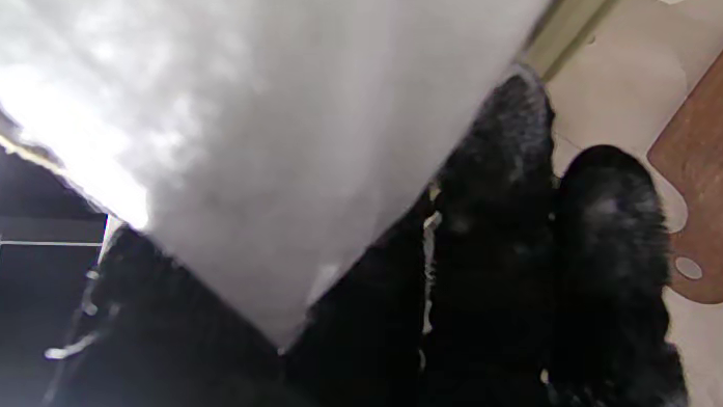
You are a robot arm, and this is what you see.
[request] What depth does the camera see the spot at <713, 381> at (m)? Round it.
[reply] About 0.45 meters.
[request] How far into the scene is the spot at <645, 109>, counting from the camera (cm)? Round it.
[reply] About 49 centimeters from the camera.
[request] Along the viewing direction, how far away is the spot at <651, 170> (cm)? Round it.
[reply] About 48 centimeters.
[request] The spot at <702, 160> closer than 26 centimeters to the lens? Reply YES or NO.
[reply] NO.
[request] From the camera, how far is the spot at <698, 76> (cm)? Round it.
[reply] Its depth is about 46 centimeters.
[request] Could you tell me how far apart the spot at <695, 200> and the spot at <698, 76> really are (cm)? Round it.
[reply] I get 10 centimeters.
